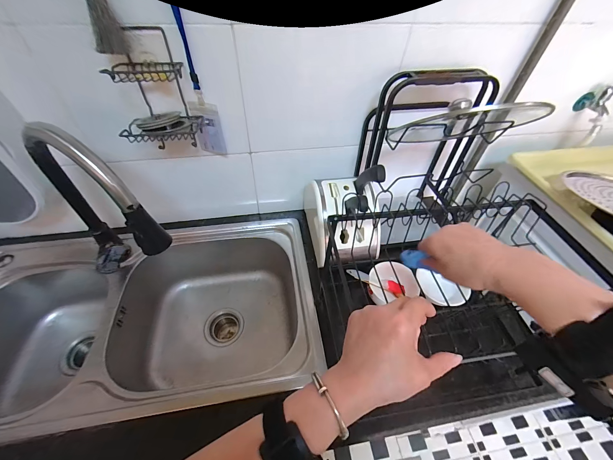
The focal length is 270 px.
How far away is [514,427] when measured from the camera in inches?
44.21

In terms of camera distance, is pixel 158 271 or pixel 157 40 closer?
pixel 157 40

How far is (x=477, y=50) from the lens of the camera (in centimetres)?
67.2

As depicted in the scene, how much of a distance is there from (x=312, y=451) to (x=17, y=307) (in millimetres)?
823

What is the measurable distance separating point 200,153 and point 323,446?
61.1 centimetres

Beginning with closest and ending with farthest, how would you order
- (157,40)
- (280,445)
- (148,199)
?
1. (280,445)
2. (157,40)
3. (148,199)

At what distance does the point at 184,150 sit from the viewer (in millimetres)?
621

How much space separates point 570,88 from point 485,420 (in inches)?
49.29

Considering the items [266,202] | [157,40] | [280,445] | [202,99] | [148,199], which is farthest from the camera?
[266,202]

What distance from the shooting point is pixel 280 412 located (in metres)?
0.24

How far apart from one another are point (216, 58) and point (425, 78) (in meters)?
0.39

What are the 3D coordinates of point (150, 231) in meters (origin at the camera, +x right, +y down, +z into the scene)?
(-0.270, 0.002, 0.458)

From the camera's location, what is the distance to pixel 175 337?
733mm

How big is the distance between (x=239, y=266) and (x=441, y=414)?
619 millimetres

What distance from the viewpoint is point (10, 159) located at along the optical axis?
0.51 m

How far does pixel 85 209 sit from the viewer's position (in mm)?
580

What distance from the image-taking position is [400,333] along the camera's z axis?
0.24m

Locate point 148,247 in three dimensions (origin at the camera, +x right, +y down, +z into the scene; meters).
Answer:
(-0.280, 0.032, 0.471)

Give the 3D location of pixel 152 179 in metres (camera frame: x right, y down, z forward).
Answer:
(-0.379, -0.125, 0.653)

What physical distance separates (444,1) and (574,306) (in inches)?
30.15

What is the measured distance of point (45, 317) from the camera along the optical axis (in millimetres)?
703

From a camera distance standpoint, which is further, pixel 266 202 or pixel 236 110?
pixel 266 202

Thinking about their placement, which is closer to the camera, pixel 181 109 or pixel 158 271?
pixel 181 109
